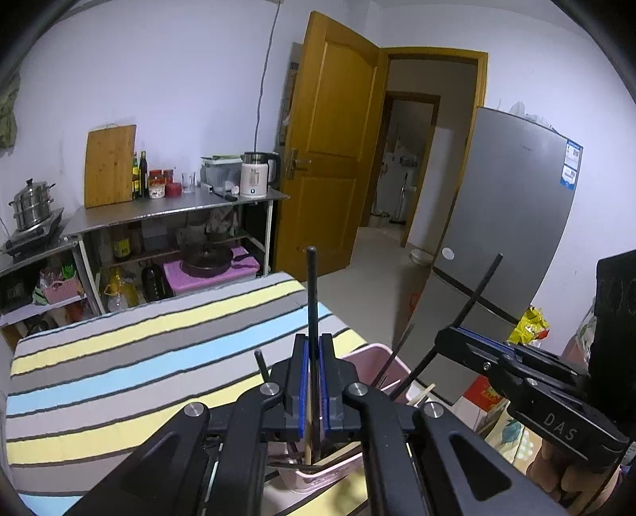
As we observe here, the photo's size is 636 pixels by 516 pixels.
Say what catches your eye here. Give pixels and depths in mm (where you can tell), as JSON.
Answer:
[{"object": "striped table", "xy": [119, 357], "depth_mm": 309}, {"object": "pink basket", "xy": [384, 359]}]

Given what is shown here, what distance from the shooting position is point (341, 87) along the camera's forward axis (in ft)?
3.977

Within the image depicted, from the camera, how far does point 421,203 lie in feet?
8.751

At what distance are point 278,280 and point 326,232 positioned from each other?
127.5cm

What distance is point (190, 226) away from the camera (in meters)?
1.321

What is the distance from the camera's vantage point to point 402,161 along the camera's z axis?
347.2cm

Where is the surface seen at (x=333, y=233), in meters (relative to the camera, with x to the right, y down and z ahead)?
(0.142, -0.341, 1.881)

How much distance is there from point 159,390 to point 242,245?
1.341 m

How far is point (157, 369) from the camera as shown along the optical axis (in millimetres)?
317

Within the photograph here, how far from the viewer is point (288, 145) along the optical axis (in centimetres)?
124.6

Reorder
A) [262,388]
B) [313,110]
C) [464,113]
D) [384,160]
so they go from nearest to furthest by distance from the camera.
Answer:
1. [262,388]
2. [313,110]
3. [464,113]
4. [384,160]

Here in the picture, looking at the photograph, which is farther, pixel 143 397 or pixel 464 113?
pixel 464 113

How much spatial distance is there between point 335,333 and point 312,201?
1.260m

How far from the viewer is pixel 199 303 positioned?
479 millimetres

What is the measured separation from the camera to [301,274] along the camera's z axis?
186.0 cm

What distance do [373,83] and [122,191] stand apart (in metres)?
1.787

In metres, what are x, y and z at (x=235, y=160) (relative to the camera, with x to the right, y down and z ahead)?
(-0.435, -0.644, 1.186)

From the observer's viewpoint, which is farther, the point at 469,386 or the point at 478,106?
the point at 469,386
